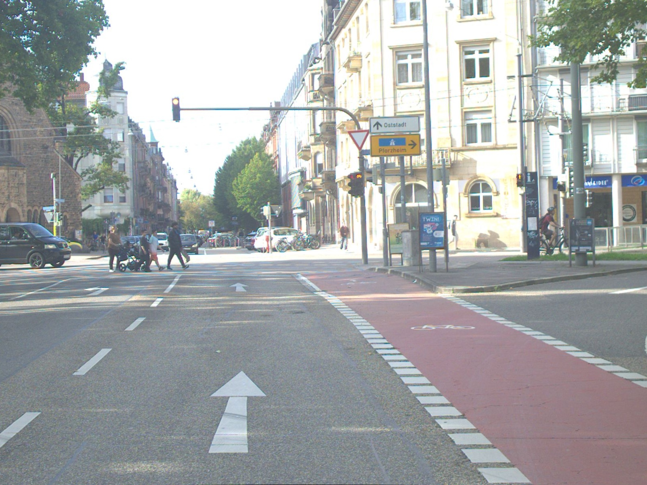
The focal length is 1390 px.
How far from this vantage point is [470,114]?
77.7 metres

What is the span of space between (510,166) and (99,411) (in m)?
66.9

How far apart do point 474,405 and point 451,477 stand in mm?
3253

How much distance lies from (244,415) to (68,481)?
9.78 feet

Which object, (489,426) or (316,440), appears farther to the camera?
(489,426)

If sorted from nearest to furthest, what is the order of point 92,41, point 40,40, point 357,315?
point 357,315 → point 92,41 → point 40,40

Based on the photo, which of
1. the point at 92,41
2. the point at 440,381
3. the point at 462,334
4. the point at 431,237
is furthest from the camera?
the point at 92,41

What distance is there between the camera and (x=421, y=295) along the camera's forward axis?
27.8m

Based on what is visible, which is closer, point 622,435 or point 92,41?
point 622,435

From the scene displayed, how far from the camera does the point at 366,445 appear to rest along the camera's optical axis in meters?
9.71

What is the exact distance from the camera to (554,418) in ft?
36.1

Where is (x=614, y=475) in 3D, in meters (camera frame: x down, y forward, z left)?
(1.42, 8.55, -1.78)

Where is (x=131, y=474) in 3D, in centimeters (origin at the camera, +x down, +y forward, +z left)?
(141, 848, 118)

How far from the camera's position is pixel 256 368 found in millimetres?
14441

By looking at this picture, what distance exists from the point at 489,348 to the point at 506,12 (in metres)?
62.4

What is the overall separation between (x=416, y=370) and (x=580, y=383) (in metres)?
1.77

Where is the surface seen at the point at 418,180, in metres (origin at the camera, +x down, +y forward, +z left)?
(-3.52, 78.79, -5.39)

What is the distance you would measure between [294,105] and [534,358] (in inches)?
1326

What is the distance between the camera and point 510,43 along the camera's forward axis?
76754mm

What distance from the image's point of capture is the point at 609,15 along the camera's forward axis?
105 ft

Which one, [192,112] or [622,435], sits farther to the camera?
[192,112]

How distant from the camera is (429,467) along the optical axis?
892cm

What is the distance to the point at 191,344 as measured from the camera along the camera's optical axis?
17.6 meters
